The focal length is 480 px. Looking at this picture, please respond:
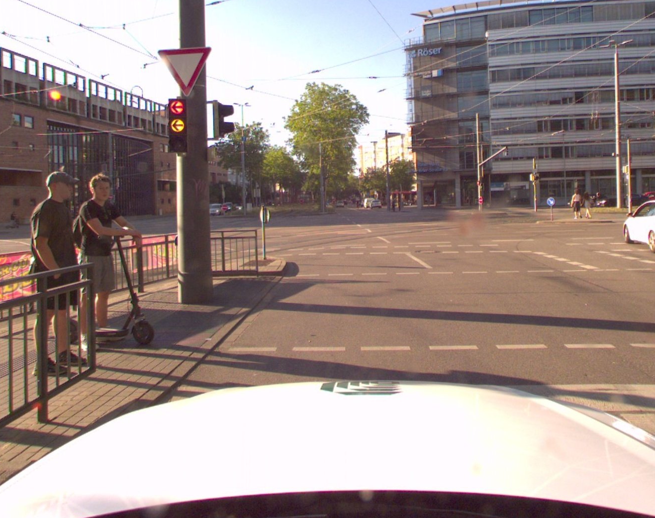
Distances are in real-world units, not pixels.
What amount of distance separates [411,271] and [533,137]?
2113 inches

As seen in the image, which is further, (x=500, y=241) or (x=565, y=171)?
(x=565, y=171)

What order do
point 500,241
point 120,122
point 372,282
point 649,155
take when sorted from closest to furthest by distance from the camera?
point 372,282 → point 500,241 → point 649,155 → point 120,122

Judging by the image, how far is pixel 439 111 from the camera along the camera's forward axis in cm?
6086

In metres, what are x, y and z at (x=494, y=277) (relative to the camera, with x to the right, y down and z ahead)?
(3.24, 0.35, 9.24)

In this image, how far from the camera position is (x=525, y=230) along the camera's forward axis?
68.4 feet

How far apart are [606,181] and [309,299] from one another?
2397 inches

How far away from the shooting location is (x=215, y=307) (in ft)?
24.2

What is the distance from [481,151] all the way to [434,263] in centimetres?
4870

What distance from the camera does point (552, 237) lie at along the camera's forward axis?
691 inches

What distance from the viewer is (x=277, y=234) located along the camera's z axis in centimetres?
2426

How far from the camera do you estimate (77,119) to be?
66.5 m

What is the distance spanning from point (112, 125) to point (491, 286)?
260ft

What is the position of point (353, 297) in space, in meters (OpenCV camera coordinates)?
(0.44, 0.59, 7.92)

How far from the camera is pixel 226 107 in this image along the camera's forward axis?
294 inches

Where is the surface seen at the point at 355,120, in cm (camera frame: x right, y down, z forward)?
(445, -2082, 7144)

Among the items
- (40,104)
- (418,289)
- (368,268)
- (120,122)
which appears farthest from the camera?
(120,122)

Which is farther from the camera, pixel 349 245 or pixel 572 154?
pixel 572 154

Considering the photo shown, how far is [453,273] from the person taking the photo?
9886 mm

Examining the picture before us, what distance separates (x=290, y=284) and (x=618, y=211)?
120 ft

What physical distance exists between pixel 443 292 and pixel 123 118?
80.6 m

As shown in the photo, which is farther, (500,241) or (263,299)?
(500,241)

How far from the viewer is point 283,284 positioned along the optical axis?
9.25 meters
